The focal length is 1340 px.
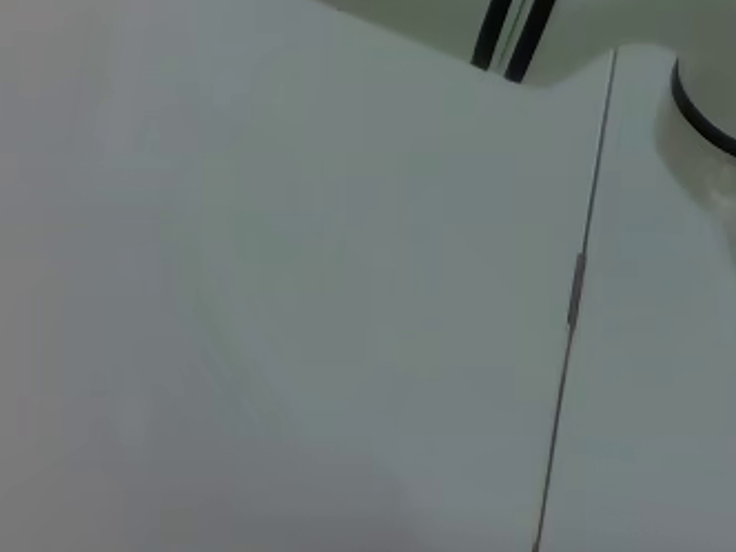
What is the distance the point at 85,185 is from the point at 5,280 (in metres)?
0.077

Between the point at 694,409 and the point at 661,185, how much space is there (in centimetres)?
13.9

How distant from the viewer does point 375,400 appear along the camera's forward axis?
82.0cm

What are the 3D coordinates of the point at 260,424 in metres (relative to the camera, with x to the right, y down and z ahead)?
(-0.066, 0.091, 0.829)

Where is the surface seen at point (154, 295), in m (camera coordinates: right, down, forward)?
(-0.129, 0.012, 0.823)

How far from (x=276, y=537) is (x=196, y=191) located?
0.219 metres

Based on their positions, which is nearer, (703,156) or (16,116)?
(703,156)

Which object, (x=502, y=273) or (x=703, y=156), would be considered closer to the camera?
(x=703, y=156)

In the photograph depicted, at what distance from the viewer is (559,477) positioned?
2.679ft

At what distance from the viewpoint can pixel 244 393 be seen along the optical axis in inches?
32.56

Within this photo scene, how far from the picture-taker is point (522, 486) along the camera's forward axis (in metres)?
0.819

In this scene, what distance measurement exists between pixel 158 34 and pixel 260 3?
2.48 inches

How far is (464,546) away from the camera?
829mm

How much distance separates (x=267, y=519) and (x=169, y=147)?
0.236 metres

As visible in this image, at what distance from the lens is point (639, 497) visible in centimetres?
81.5

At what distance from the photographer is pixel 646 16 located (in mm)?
422

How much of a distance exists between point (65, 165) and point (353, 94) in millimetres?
178

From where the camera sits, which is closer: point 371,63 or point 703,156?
point 703,156

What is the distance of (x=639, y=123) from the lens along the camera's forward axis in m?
0.777

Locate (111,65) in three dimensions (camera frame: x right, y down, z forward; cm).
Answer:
(-15.0, -12.4, 80.2)

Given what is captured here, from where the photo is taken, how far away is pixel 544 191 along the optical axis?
2.587 ft
